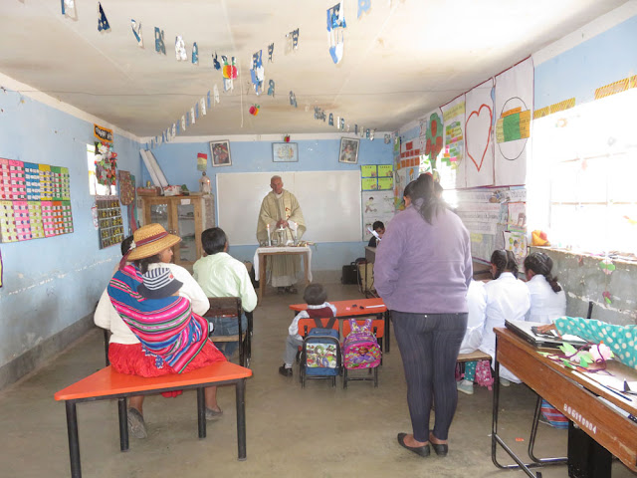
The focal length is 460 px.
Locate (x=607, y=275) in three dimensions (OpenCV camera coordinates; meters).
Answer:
(1.85, 0.23, 2.92)

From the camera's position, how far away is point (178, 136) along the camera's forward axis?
7762 mm

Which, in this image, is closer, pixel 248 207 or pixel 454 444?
pixel 454 444

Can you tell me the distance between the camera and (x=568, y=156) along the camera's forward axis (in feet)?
11.3

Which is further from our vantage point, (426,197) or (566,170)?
(566,170)

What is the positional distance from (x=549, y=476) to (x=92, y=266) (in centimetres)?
500

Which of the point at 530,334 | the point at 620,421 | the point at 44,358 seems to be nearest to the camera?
the point at 620,421

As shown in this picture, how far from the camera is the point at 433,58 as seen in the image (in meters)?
3.73

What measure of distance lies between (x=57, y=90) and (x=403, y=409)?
4.20 meters

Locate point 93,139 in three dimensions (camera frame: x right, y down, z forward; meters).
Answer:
(-2.80, -1.23, 5.69)

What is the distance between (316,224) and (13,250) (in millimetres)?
4963

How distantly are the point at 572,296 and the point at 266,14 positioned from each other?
2.81m

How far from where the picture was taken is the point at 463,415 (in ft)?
9.64

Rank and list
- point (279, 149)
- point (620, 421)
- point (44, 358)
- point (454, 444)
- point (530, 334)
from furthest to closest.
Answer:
point (279, 149) > point (44, 358) > point (454, 444) > point (530, 334) > point (620, 421)

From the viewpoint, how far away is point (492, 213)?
445cm

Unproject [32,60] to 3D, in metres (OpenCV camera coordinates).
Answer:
(-2.17, -1.36, 3.47)

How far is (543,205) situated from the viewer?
3779mm

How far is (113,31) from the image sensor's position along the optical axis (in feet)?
9.69

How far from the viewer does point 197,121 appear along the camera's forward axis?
21.0 feet

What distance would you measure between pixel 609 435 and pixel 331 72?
11.2 feet

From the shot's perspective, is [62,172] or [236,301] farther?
[62,172]

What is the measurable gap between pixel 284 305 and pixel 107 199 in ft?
8.89

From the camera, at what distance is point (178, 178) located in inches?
310
